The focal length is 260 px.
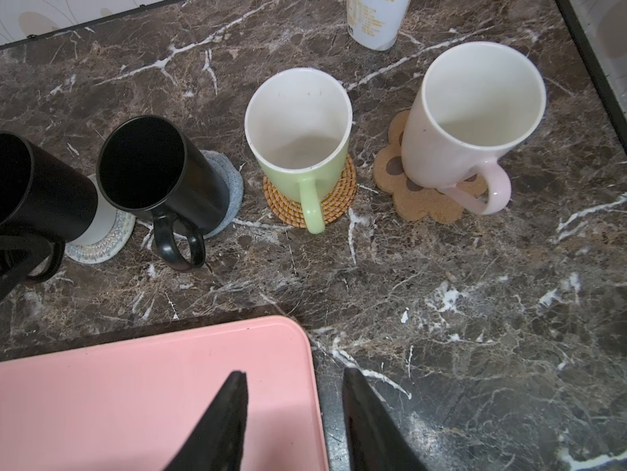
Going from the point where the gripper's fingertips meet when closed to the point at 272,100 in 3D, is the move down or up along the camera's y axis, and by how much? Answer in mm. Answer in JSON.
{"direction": "up", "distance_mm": 155}

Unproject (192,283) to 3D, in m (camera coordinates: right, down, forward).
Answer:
(-0.138, 0.050, 0.289)

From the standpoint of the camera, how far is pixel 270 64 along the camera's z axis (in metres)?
0.340

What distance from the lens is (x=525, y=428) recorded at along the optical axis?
25.2 centimetres

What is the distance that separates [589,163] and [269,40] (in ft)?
1.277

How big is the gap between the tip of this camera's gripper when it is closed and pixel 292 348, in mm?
183

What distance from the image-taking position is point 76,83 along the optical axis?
35.1cm

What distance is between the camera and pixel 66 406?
26.6 cm

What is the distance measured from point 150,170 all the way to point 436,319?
0.322 meters

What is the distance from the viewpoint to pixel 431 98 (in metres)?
0.228

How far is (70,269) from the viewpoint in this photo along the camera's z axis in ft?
0.978

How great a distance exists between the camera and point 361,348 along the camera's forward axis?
269 mm

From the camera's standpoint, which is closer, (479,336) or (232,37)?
(479,336)

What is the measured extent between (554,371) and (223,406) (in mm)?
316

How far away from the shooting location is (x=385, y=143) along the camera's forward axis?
31.1 cm

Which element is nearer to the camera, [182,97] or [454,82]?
[454,82]

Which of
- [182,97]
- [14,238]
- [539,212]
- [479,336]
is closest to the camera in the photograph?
[14,238]

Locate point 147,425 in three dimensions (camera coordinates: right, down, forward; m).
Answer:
(-0.172, 0.182, 0.260)

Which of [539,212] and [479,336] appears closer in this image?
[479,336]

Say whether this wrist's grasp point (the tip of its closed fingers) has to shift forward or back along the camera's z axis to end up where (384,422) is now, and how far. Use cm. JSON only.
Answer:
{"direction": "back", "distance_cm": 2.5}

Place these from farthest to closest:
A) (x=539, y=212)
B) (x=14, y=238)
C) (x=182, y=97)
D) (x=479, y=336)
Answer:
(x=182, y=97)
(x=539, y=212)
(x=479, y=336)
(x=14, y=238)

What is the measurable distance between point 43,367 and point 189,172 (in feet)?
0.928

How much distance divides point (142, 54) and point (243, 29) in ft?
0.484

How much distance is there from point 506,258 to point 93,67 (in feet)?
1.875

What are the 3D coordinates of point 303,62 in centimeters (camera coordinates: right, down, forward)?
(-1.4, -20.8, 33.8)

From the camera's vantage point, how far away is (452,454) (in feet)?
0.818

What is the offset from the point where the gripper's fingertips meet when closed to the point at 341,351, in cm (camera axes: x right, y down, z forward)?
(3.4, 5.8, 17.4)
